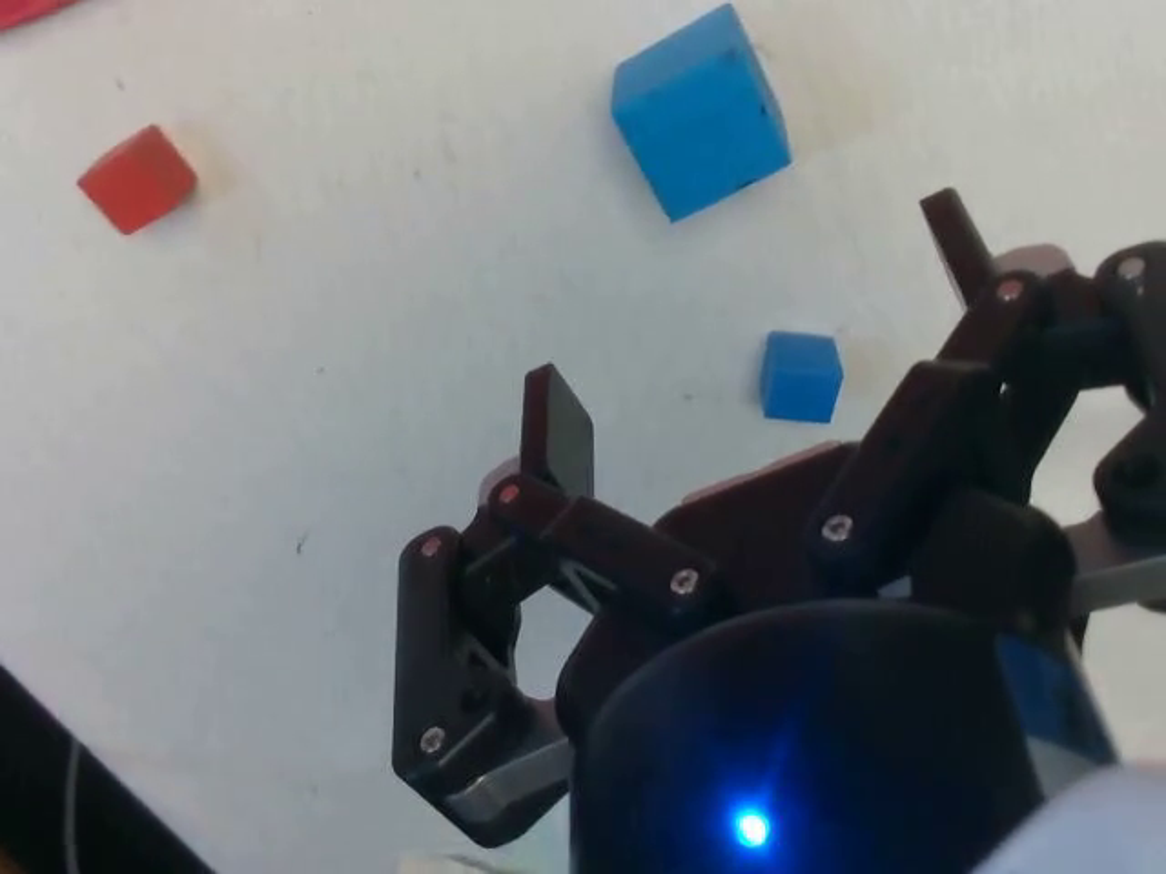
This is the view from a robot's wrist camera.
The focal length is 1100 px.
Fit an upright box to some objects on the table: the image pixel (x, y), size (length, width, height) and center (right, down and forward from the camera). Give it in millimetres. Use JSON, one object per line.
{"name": "small blue cube", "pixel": [696, 110], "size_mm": [52, 52, 49], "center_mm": [45, -124, 417]}
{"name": "red object", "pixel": [143, 179], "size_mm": [31, 29, 31], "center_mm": [-178, -107, 457]}
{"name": "small blue cube", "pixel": [802, 374], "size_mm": [33, 28, 32], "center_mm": [95, -29, 494]}

